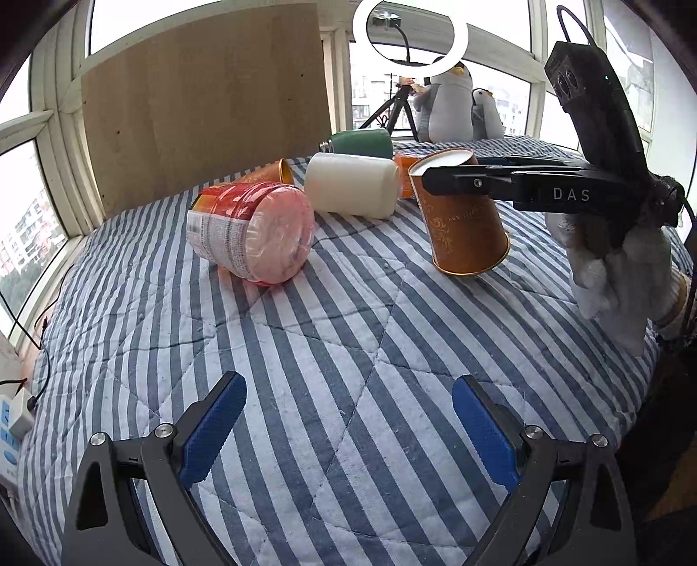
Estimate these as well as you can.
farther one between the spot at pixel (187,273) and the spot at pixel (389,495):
spot at pixel (187,273)
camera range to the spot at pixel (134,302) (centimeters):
21.4
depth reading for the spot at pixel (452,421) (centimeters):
13.4
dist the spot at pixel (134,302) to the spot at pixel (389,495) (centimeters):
28.4
